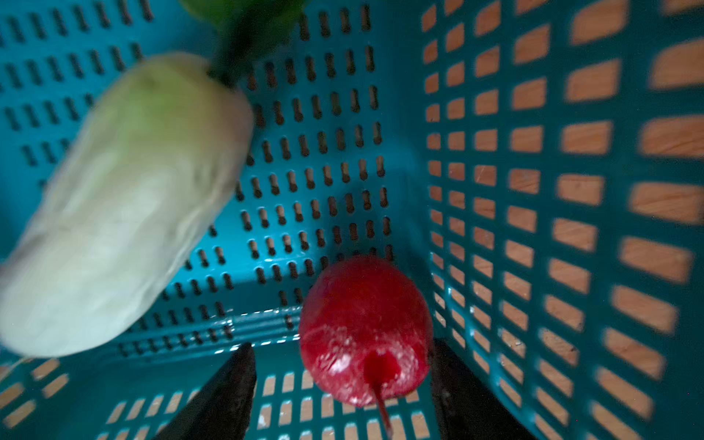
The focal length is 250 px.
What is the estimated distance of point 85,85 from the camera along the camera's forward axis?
109mm

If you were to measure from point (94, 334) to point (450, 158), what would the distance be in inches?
6.19

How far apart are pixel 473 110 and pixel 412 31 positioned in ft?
0.154

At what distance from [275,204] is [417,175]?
7.3 cm

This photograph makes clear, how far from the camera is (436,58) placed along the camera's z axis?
9.4 centimetres

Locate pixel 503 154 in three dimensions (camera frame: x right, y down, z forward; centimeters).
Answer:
(4.9, -1.6, 7.5)

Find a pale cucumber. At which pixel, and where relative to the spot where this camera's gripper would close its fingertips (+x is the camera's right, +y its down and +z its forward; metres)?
(114,213), offset (-0.072, -0.050, -0.016)

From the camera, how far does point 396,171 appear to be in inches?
4.95

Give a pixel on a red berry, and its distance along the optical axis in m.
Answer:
[362, 323], 0.094 m

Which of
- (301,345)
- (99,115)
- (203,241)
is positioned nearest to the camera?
(99,115)

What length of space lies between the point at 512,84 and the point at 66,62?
0.173 m

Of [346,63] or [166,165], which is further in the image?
[346,63]

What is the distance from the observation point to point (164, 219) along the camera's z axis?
0.084 meters

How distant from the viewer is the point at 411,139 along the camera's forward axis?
11.9cm

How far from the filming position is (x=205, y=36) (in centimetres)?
10.7

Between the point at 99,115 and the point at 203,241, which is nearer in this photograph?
the point at 99,115

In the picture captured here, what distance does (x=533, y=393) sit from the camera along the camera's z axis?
8.1 centimetres

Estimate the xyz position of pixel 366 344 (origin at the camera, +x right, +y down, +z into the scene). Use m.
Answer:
(0.009, 0.047, 0.094)

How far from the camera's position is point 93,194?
0.077 meters
